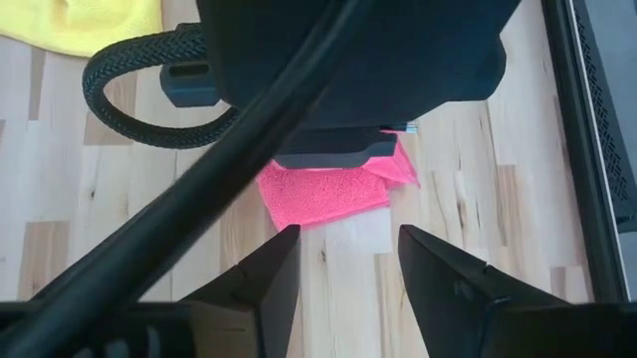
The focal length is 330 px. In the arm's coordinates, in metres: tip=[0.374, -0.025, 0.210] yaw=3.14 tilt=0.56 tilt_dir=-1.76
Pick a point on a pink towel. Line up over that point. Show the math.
Pink towel: at (313, 197)
Spot straight below the gripper: (304, 242)
Error right in the image ≈ 0.009 m
Error up in the image ≈ 0.045 m
Image right, in the arm's axes = (cos(yaw), sin(yaw)) = (cos(3.14), sin(3.14)) = (-1.000, 0.002)
Image up, in the arm's axes = (-sin(yaw), cos(yaw)) = (-0.002, -1.000)
Move = error right × image right + error up × image up = 0.009 × (-1.000, 0.002) + 0.045 × (-0.002, -1.000) = (-0.009, -0.045) m
Goal = tip + move = (0.374, -0.025) + (-0.009, -0.045) = (0.365, -0.070) m
Length of the move = √((-0.009)² + (-0.045)²) = 0.046 m
Lined up to begin with (within 0.02 m)? 0.046 ≥ 0.02, so no
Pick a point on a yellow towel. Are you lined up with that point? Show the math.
Yellow towel: at (67, 26)
Spot straight below the gripper: (304, 242)
Error right in the image ≈ -0.244 m
Error up in the image ≈ 0.216 m
Image right, in the arm's axes = (cos(yaw), sin(yaw)) = (cos(3.14), sin(3.14)) = (-1.000, 0.002)
Image up, in the arm's axes = (-sin(yaw), cos(yaw)) = (-0.002, -1.000)
Move = error right × image right + error up × image up = -0.244 × (-1.000, 0.002) + 0.216 × (-0.002, -1.000) = (0.244, -0.216) m
Goal = tip + move = (0.374, -0.025) + (0.244, -0.216) = (0.618, -0.241) m
Length of the move = √(0.244² + (-0.216)²) = 0.326 m
Lined up (within 0.02 m)? 0.326 ≥ 0.02, so no
